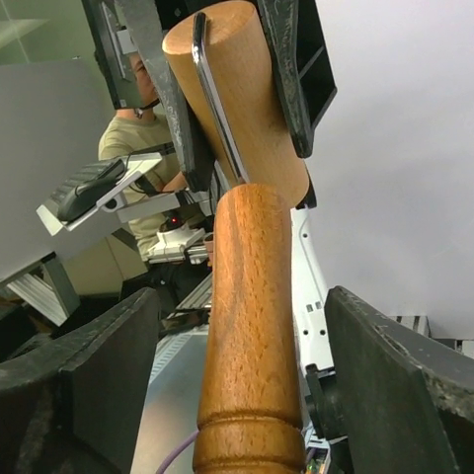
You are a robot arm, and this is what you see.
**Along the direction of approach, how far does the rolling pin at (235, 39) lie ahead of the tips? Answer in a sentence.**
Along the tool axis, the rolling pin at (235, 39) sits beyond the tool tip by 3.0 in.

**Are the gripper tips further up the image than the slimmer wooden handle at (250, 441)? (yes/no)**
Yes.

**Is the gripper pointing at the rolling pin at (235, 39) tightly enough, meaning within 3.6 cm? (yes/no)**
no

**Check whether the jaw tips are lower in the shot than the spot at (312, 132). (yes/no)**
Yes.

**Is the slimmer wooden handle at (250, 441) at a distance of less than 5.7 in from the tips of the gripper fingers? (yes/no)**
yes

